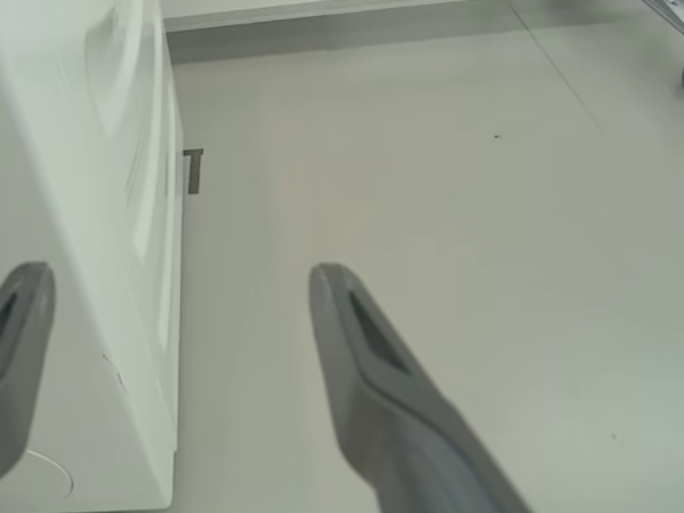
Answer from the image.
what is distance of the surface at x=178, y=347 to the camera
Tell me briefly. Roughly 49.7 cm.
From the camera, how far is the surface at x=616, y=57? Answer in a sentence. That's 83.1 cm.
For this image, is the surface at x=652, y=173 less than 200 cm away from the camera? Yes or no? yes
